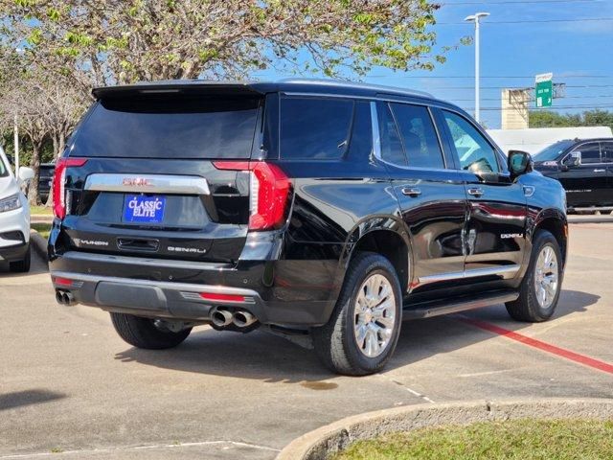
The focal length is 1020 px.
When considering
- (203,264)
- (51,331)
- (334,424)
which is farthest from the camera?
(51,331)

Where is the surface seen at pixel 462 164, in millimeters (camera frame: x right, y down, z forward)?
(1243, -524, 8133)

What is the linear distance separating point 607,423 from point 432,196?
2.36 metres

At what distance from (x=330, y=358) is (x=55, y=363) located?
2078 millimetres

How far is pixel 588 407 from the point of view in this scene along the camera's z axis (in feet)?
19.0

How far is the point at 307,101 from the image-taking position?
6.73 metres

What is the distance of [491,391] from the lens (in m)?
6.53

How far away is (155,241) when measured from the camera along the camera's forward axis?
6324 millimetres

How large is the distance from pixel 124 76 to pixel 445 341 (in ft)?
31.6

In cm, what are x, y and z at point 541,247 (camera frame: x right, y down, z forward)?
(209, 16, 905)

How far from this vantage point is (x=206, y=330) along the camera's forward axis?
873 cm

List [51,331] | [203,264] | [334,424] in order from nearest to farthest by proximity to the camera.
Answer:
[334,424]
[203,264]
[51,331]

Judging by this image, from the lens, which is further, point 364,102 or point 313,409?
point 364,102

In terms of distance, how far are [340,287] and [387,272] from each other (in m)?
0.56

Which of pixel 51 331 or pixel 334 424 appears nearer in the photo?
pixel 334 424

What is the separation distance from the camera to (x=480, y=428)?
546 cm

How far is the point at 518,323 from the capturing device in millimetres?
9219

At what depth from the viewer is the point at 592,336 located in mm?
8578

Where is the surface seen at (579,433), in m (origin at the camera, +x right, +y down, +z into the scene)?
(1.46, 1.08, 5.43)

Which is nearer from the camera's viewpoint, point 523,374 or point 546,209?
point 523,374

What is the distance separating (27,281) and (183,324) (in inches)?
223

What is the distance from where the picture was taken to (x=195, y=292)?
6.15 m

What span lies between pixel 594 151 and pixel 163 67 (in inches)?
530
